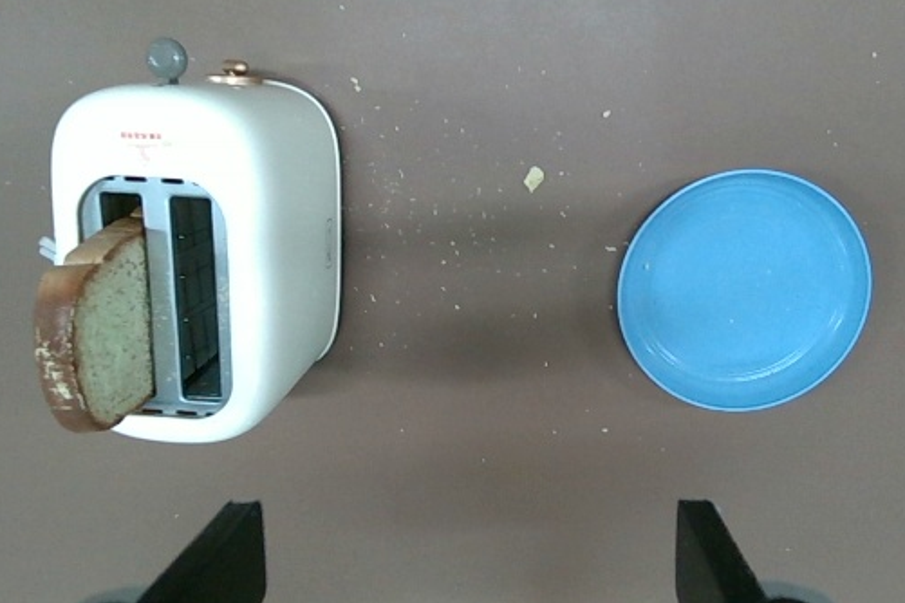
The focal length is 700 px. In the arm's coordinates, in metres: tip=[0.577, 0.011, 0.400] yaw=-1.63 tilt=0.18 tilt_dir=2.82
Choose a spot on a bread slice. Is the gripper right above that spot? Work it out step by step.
Bread slice: pixel (91, 315)
Where the gripper would land: (527, 196)
Gap right in the picture ≈ -0.224 m
Gap up in the picture ≈ -0.021 m
Picture right, in the arm's axes = (cos(yaw), sin(yaw)) = (cos(-1.63), sin(-1.63)) = (-0.059, -0.998)
Picture up, in the arm's axes = (-sin(yaw), cos(yaw)) = (0.998, -0.059)
Move = gap right × picture right + gap up × picture up = -0.224 × (-0.059, -0.998) + (-0.021) × (0.998, -0.059) = (-0.008, 0.225) m
New position = tip + move = (0.577, 0.011) + (-0.008, 0.225) = (0.569, 0.236) m
Length of the move = √((-0.008)² + 0.225²) = 0.225 m
Lined up (within 0.02 m)? 0.225 ≥ 0.02, so no
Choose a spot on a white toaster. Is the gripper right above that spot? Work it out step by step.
White toaster: pixel (228, 161)
Where the gripper would land: (527, 196)
Gap right in the picture ≈ -0.164 m
Gap up in the picture ≈ 0.052 m
Picture right, in the arm's axes = (cos(yaw), sin(yaw)) = (cos(-1.63), sin(-1.63)) = (-0.059, -0.998)
Picture up, in the arm's axes = (-sin(yaw), cos(yaw)) = (0.998, -0.059)
Move = gap right × picture right + gap up × picture up = -0.164 × (-0.059, -0.998) + 0.052 × (0.998, -0.059) = (0.062, 0.161) m
New position = tip + move = (0.577, 0.011) + (0.062, 0.161) = (0.639, 0.172) m
Length of the move = √(0.062² + 0.161²) = 0.173 m
Lined up (within 0.02 m)? 0.173 ≥ 0.02, so no
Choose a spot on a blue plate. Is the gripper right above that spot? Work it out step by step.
Blue plate: pixel (746, 275)
Where the gripper would land: (527, 196)
Gap right in the picture ≈ 0.175 m
Gap up in the picture ≈ -0.065 m
Picture right, in the arm's axes = (cos(yaw), sin(yaw)) = (cos(-1.63), sin(-1.63)) = (-0.059, -0.998)
Picture up, in the arm's axes = (-sin(yaw), cos(yaw)) = (0.998, -0.059)
Move = gap right × picture right + gap up × picture up = 0.175 × (-0.059, -0.998) + (-0.065) × (0.998, -0.059) = (-0.075, -0.171) m
New position = tip + move = (0.577, 0.011) + (-0.075, -0.171) = (0.502, -0.160) m
Length of the move = √((-0.075)² + (-0.171)²) = 0.187 m
Lined up (within 0.02 m)? 0.187 ≥ 0.02, so no
